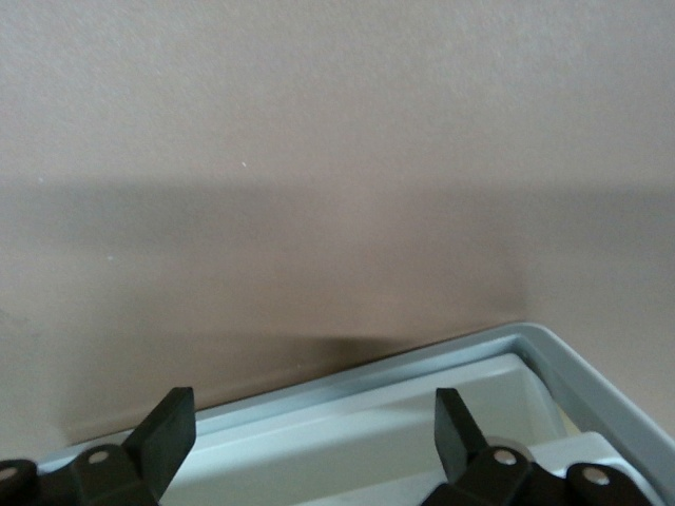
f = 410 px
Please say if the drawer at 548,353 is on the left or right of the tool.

Right.

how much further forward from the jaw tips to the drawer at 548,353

1.6 centimeters.

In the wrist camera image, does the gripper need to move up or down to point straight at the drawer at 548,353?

Up.

